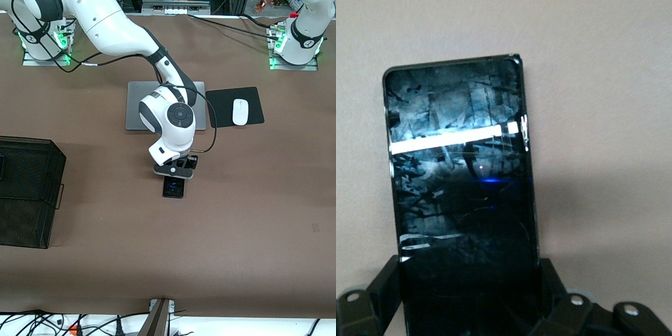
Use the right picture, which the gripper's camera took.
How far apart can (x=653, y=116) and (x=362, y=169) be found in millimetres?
171

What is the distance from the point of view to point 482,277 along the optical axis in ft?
0.473

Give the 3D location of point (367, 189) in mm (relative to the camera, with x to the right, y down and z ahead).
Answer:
(-79, 12, 153)

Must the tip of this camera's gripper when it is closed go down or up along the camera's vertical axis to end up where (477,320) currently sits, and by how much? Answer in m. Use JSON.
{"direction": "down", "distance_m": 0.021}

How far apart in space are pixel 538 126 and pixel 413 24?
0.092m

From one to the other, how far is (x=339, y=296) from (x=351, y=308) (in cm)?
1.1

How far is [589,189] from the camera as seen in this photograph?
0.160m

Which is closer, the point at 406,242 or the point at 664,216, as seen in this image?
the point at 406,242

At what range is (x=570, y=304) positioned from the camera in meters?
0.107

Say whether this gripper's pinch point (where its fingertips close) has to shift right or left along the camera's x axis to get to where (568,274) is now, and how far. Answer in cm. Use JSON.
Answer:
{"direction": "right", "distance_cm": 5.6}

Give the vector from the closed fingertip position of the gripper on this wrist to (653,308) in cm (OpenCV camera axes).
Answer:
(10.8, 2.4, 0.2)

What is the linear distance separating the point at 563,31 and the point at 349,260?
0.182 m

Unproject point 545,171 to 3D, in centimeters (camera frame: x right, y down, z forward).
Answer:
(2.4, 0.2, 15.8)

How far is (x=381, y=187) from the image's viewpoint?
153 mm

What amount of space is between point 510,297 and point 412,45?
150 mm

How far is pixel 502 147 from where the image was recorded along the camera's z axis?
0.144m

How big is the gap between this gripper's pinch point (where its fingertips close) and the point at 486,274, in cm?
2.1

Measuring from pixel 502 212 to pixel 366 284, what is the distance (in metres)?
0.091

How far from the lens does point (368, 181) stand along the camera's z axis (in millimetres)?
152

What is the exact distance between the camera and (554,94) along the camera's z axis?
0.157 m

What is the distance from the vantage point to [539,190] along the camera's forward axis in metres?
0.158

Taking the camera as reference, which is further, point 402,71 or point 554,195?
point 554,195

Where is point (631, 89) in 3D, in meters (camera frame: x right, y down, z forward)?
(0.074, -0.045, 0.159)

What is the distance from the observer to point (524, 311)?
0.474 ft
